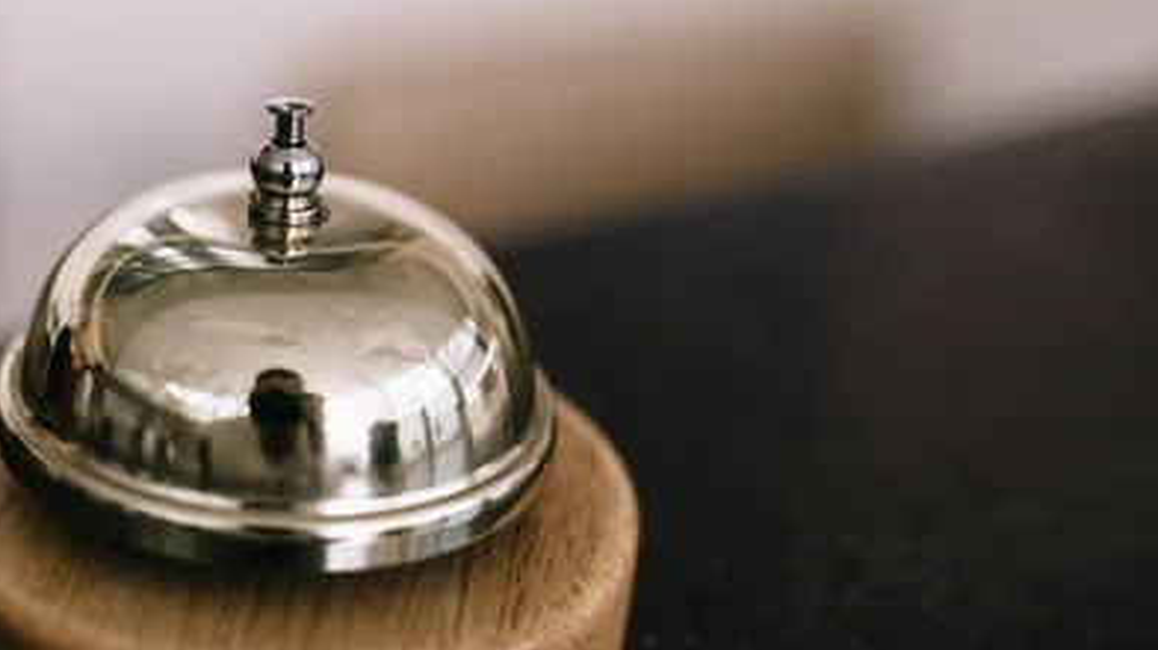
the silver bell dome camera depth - 36.2 centimetres
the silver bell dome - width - 7.8 centimetres
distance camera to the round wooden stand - 35.7 centimetres
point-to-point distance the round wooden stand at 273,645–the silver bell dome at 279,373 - 3.7 centimetres
